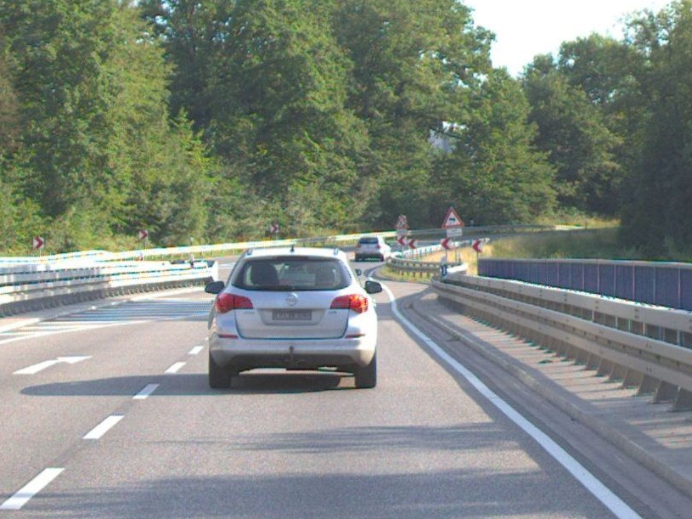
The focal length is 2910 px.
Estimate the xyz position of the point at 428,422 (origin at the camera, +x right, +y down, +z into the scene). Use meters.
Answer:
(0.63, 1.25, 22.40)

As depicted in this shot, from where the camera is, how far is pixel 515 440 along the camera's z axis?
20877 millimetres

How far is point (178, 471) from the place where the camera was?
18.0 metres

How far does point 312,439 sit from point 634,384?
19.9 feet

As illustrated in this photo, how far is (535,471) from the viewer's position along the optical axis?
1817 cm

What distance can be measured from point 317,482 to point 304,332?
1157cm

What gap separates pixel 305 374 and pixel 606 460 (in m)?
10.2

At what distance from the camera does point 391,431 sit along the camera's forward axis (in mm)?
21488

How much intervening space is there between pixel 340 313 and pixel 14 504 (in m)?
13.3

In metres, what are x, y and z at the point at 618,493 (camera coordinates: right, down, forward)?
(1.58, 1.35, 16.79)

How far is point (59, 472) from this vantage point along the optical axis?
1785 cm

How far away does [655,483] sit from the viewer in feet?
57.4

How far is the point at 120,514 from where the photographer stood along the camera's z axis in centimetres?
1553

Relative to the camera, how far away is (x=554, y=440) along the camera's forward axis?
20.8 metres

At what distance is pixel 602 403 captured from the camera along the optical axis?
24823 millimetres

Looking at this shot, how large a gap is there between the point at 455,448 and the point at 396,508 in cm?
394

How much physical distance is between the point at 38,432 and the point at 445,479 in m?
4.40

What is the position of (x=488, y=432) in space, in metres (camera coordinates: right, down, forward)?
(1.05, 1.27, 21.47)
